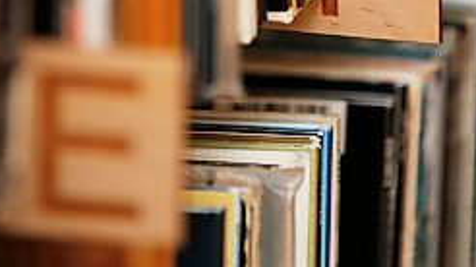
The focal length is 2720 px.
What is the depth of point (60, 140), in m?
0.985
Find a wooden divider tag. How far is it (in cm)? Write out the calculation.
Pixel: (93, 148)
Endpoints: (80, 240), (109, 51)
Apparent size = sqrt((109 - 80)**2 + (240 - 51)**2) = 191 px
Actual size ~ 7.0 cm
Depth = focal length * actual size / apparent size = 2720 * 7.0 / 191 = 99.7 cm
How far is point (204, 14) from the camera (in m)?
1.106
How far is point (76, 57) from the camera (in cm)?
98.7
